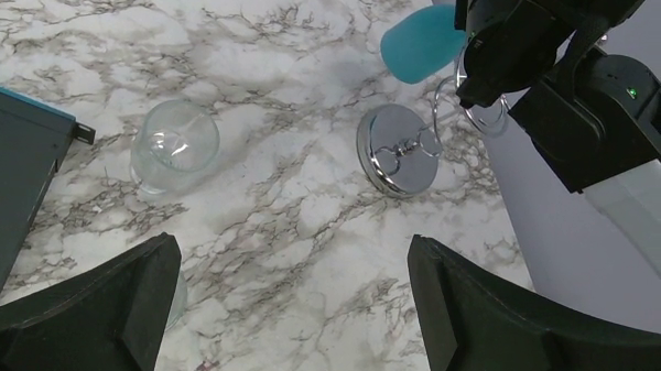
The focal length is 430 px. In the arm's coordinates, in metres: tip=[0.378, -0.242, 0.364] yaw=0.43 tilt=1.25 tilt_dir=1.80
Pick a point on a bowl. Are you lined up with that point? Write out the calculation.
Bowl: at (419, 43)
Spot straight below the gripper: (130, 304)
Gap right in the image: about 0.259 m
Gap up in the image: about 0.299 m
Image right, in the arm's axes = (cos(yaw), sin(yaw)) = (cos(0.43), sin(0.43)) = (0.909, 0.417)
Image up, in the arm's axes = (-sin(yaw), cos(yaw)) = (-0.417, 0.909)
Move = gap right * image right + gap up * image up = 0.259 * (0.909, 0.417) + 0.299 * (-0.417, 0.909) = (0.111, 0.380) m
Target = tip + move = (0.378, -0.242) + (0.111, 0.380) = (0.489, 0.138) m
Distance to move = sqrt(0.111^2 + 0.380^2) = 0.396 m
Lined up (within 0.02 m)? 0.396 >= 0.02, so no
